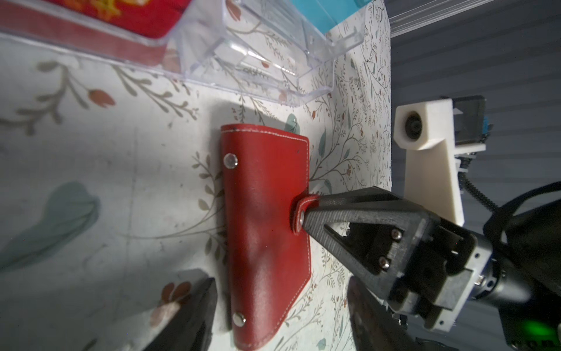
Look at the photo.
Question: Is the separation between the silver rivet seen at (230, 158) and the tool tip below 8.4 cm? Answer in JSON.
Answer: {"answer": true}

